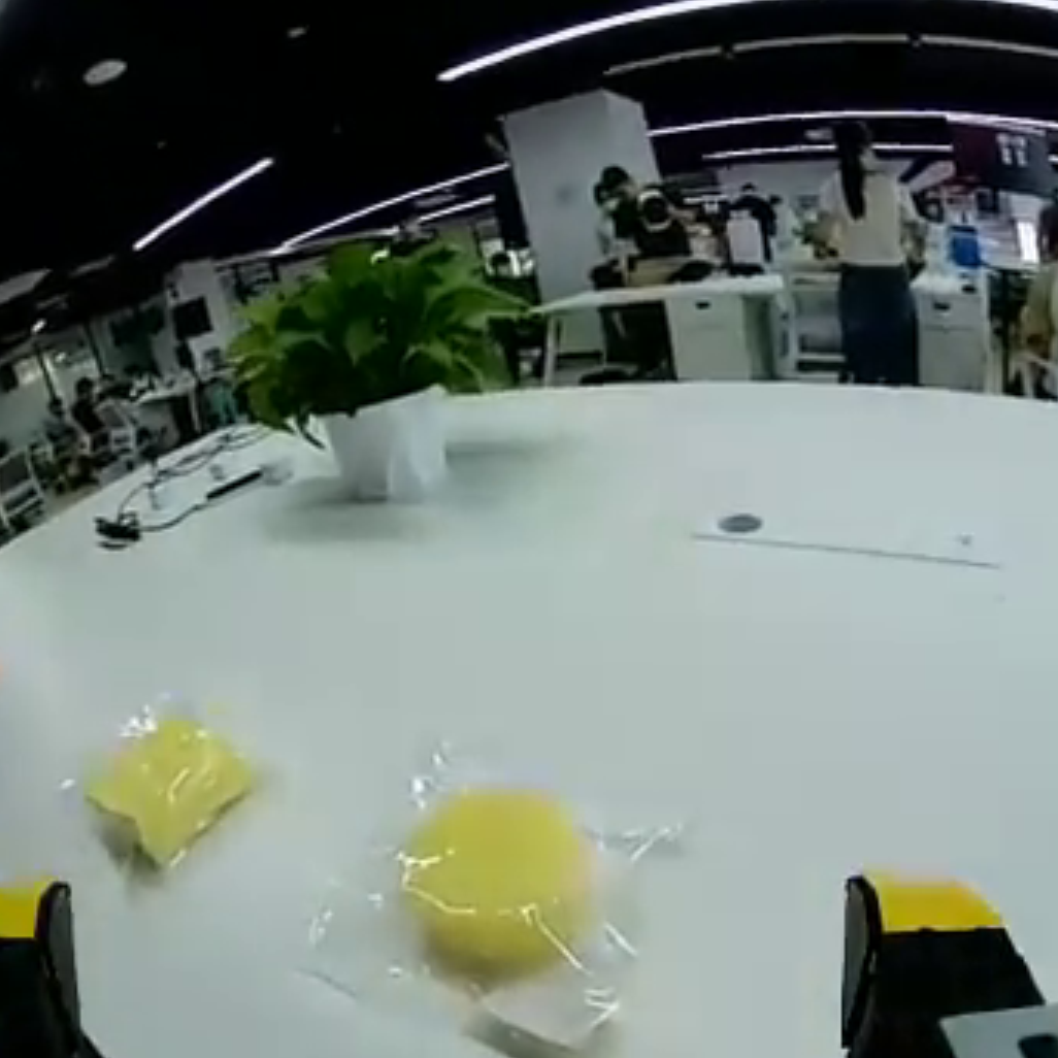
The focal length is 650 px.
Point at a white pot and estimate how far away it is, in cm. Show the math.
Pixel: (388, 447)
Edge pixels: (343, 466), (444, 438)
Size in pixels = √((444 - 343)² + (466 - 438)²) = 105 px
Physical size ≈ 13.4 cm
Distance from the camera = focal length · physical size / size in pixels = 650 · 13.4 / 105 = 83.0 cm
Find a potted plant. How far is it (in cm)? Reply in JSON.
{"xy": [354, 351], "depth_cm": 63.8}
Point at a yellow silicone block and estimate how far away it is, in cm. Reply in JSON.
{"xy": [177, 778], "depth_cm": 35.5}
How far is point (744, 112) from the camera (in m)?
4.008
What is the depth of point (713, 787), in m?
0.306
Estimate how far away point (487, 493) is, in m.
0.770
